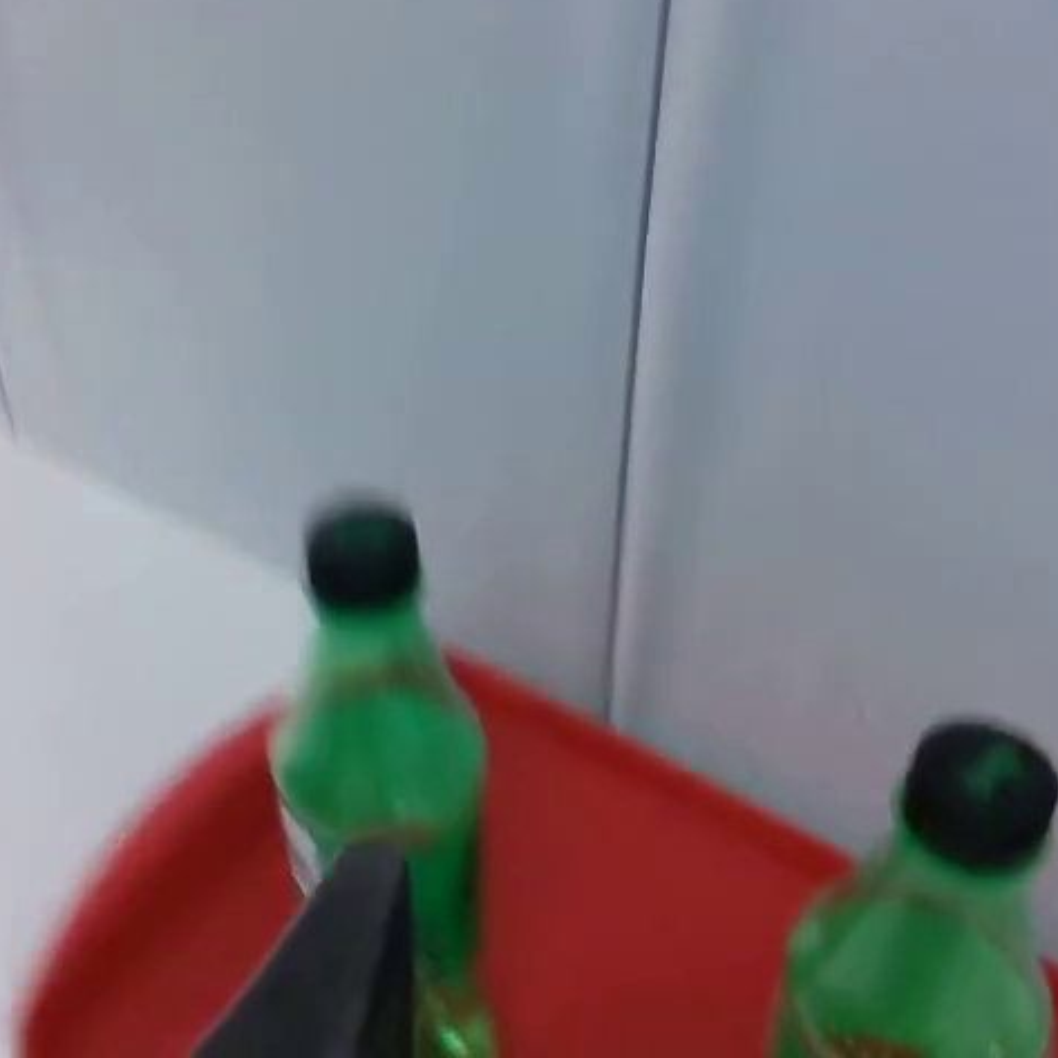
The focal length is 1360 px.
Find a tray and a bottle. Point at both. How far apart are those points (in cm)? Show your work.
Tray: at (647, 891), depth ≈ 55.8 cm
Bottle: at (379, 745), depth ≈ 36.5 cm
Offset in the image plane ≈ 12.9 cm
Depth offset = 55.8 - 36.5 = 19.3 cm
Distance = √(offset in the image plane² + depth offset²) = √(12.9² + 19.3²) = 23.2 cm
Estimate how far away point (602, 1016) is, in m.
0.516
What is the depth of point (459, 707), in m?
0.376
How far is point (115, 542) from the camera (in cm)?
73.3
